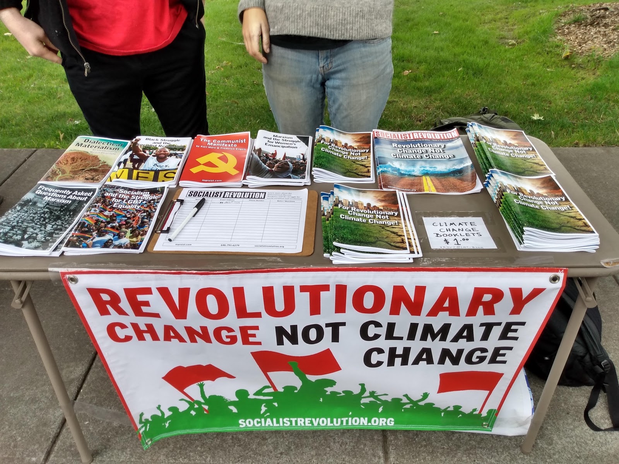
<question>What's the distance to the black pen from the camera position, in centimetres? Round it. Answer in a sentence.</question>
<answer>It's 113 centimeters away.</answer>
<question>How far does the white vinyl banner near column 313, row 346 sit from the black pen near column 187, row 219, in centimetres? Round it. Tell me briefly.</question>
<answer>Roughly 33 centimeters.</answer>
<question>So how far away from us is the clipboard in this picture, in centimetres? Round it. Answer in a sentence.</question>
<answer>It's roughly 111 centimeters from the lens.</answer>
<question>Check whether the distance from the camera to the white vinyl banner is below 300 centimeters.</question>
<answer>yes</answer>
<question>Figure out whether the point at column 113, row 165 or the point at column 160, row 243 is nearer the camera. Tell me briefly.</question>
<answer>Closer: the point at column 160, row 243</answer>
